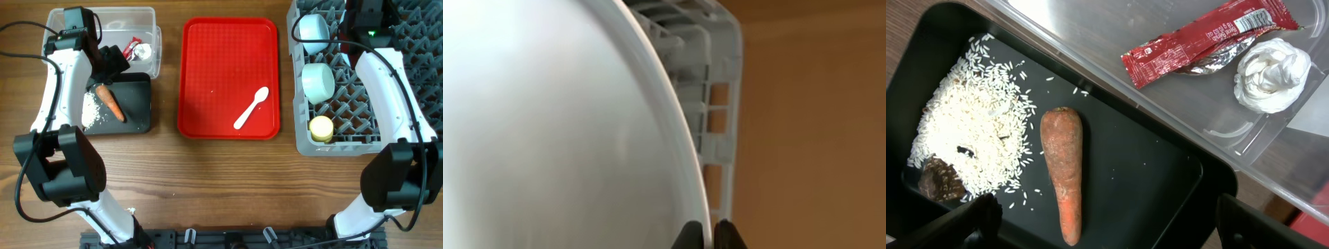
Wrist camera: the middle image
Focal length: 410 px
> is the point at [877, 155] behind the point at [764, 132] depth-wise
no
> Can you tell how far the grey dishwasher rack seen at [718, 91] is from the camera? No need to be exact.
The depth is 475 millimeters.
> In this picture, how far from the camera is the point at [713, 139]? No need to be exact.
It's about 466 millimeters away.
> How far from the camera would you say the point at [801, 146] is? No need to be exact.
513 millimeters from the camera.
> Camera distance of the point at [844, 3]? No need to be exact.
Estimated at 480 millimeters.
